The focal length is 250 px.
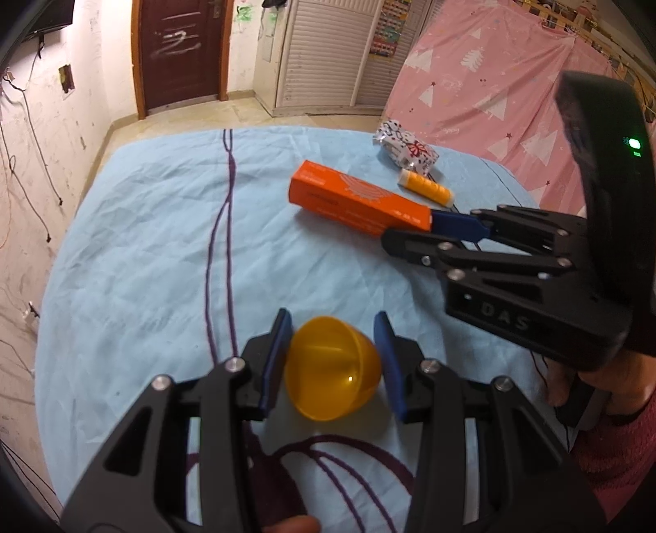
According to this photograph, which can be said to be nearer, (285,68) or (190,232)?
(190,232)

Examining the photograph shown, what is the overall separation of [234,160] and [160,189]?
6.9cm

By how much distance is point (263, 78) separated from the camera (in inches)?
68.09

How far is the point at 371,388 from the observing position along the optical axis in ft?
0.312

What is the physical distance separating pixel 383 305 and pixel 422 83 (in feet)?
5.776

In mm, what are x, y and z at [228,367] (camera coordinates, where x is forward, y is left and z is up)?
(74, 34, -36)

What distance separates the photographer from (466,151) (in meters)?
1.261

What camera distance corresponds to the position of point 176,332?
106 mm

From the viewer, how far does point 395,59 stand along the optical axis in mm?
1804

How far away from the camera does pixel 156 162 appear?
0.565 ft

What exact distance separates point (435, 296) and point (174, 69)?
2573mm

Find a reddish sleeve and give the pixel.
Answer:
(615, 456)

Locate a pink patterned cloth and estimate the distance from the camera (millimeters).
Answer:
(491, 93), 1001 millimeters

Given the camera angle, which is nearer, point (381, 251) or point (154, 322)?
point (154, 322)

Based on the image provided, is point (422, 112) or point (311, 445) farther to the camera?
point (422, 112)

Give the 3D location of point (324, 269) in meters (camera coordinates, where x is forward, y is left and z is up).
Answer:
(0.150, 0.004, -0.006)

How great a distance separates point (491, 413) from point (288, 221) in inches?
6.08

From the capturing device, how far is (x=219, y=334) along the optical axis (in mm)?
112

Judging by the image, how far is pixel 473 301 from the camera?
8.5 centimetres
